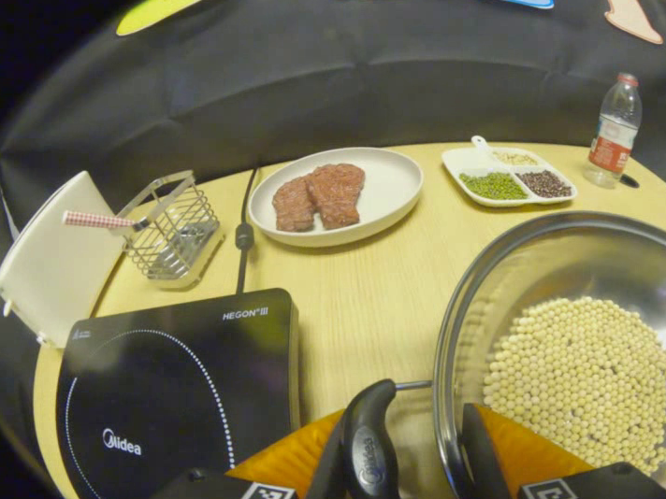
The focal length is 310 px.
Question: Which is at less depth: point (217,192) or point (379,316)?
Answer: Point (379,316).

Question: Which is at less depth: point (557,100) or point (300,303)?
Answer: Point (300,303).

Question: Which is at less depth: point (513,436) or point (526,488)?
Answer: Point (526,488).

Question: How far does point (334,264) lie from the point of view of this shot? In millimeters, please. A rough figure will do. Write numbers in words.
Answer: Two hundred ninety-seven millimetres.

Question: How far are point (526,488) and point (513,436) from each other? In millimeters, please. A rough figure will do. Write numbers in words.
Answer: Forty-two millimetres.

